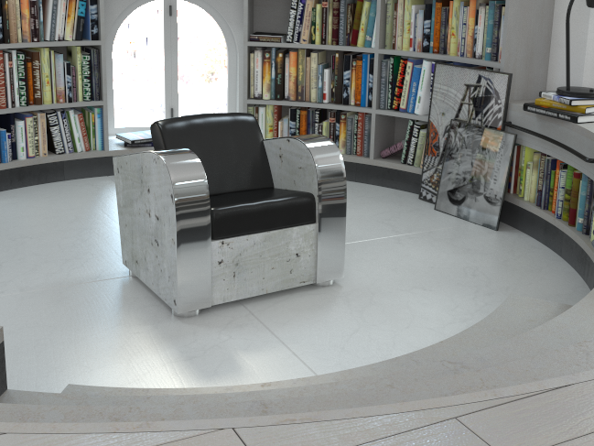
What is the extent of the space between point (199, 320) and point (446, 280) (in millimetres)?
1195

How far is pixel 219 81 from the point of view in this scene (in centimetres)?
3184

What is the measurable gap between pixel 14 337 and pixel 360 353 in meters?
1.32

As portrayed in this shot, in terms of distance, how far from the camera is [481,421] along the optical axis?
4.43ft

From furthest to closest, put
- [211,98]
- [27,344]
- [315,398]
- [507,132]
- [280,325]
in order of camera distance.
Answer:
[211,98], [507,132], [280,325], [27,344], [315,398]

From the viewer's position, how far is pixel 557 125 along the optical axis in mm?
4107

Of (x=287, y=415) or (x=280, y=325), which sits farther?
(x=280, y=325)

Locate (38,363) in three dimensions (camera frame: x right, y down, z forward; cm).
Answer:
(-93, 50, 297)

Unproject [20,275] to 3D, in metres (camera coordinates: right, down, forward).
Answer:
(-1.26, 0.24, 3.77)

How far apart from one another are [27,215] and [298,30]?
2.09m

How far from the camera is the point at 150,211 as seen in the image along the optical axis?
11.2 feet

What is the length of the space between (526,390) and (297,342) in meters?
1.78

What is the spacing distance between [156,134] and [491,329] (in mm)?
1747

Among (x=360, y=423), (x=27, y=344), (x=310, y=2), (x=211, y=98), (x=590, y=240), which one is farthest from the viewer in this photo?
(x=211, y=98)

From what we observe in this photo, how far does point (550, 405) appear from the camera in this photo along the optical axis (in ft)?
4.61

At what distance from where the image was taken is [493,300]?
3.59m

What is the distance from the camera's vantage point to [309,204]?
139 inches

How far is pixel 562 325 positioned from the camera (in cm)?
254

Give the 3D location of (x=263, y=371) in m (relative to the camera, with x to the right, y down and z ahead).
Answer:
(-0.12, 0.53, 2.95)

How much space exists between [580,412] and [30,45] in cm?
438

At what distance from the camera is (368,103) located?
210 inches

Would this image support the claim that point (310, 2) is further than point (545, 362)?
Yes

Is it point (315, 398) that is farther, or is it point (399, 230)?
point (399, 230)
